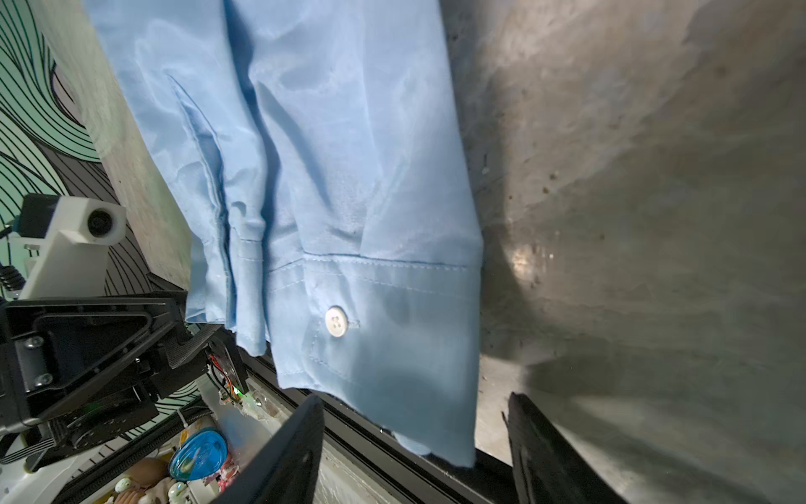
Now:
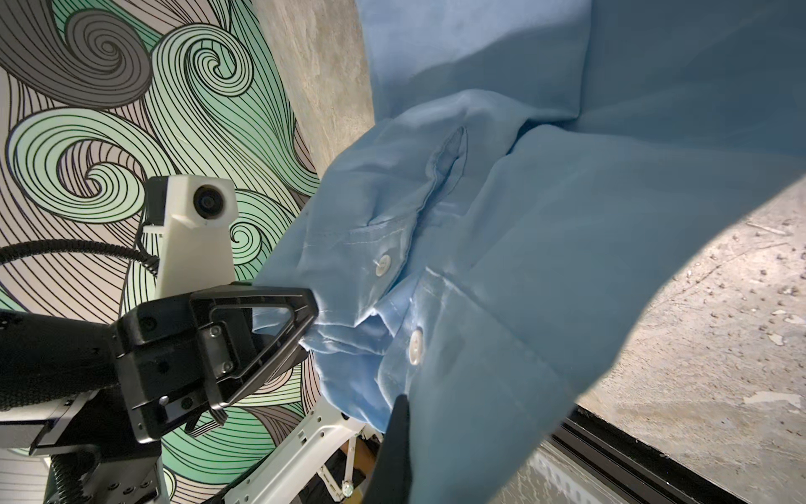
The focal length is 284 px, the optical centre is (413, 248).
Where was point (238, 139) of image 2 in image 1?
out of view
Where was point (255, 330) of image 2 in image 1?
moved
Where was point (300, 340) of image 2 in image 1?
moved
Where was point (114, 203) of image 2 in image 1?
out of view
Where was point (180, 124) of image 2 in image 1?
out of view
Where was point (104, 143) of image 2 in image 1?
out of view
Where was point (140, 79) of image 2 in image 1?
out of view
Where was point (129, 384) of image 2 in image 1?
out of view
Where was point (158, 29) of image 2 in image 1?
out of view
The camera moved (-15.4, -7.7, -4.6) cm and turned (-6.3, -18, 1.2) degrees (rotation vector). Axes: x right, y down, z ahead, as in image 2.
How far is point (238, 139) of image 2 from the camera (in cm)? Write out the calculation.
Match in image 1: out of view, so can't triangulate
Depth by eye ≈ 57.4 cm
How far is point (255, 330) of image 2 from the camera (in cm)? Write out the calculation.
Match in image 1: it moved, so can't triangulate
Depth by eye ≈ 17.5 cm
